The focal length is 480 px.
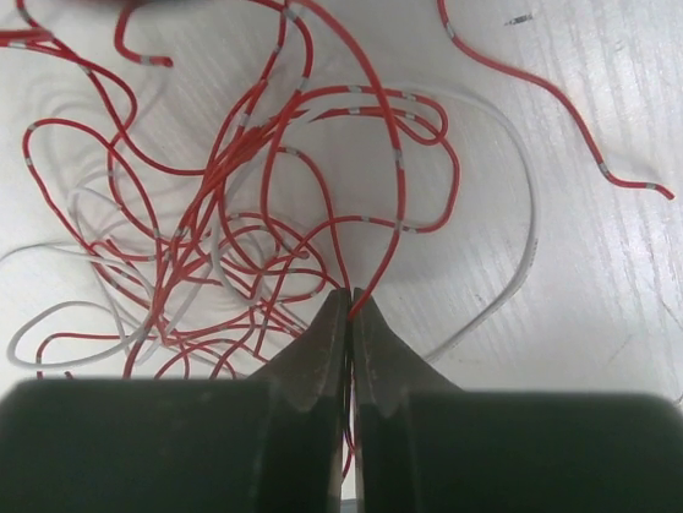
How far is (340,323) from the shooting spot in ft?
0.36

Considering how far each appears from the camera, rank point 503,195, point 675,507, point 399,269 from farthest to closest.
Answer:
1. point 399,269
2. point 503,195
3. point 675,507

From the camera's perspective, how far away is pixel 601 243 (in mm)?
132

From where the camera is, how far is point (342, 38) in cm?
11.3

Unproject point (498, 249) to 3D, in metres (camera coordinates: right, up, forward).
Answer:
(0.046, 0.002, 0.140)

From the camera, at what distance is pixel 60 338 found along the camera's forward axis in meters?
0.20

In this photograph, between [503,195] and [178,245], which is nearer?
[503,195]

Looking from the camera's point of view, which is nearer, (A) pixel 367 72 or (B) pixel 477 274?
(A) pixel 367 72

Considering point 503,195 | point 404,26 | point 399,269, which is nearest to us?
point 404,26

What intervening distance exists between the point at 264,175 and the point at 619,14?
9.6 centimetres

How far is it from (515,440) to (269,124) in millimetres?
114

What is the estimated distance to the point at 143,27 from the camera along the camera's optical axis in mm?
120

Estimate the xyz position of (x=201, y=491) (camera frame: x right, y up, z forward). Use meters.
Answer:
(-0.009, -0.014, 0.029)

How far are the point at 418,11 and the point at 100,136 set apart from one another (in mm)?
97

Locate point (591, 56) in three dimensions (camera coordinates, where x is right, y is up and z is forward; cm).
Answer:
(5.7, 4.5, 10.6)

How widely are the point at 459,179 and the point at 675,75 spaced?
0.05 metres

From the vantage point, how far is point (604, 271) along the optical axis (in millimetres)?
138

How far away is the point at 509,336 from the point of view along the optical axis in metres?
0.16

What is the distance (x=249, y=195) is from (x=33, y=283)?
0.342 feet

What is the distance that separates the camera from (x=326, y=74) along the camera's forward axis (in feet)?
0.39

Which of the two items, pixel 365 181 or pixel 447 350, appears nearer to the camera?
pixel 365 181

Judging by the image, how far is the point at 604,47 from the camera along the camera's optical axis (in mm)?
104

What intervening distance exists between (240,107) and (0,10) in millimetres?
67
